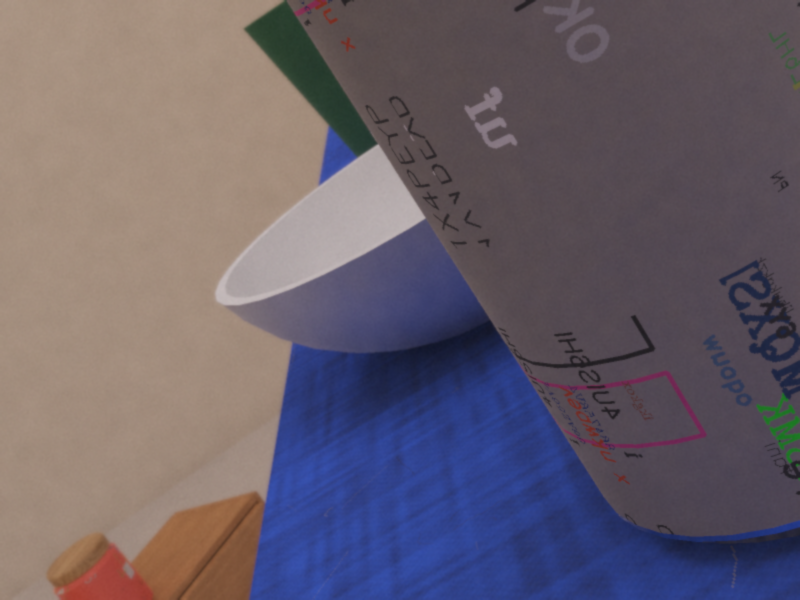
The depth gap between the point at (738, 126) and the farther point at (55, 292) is 296.9cm.
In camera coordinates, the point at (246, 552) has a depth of 139.2cm.
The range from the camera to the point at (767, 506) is 14.5cm.
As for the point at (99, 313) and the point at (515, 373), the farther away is the point at (99, 313).
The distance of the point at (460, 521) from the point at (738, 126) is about 10.0cm.
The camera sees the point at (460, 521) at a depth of 20.6cm.
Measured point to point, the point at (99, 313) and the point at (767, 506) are 310.1cm apart.
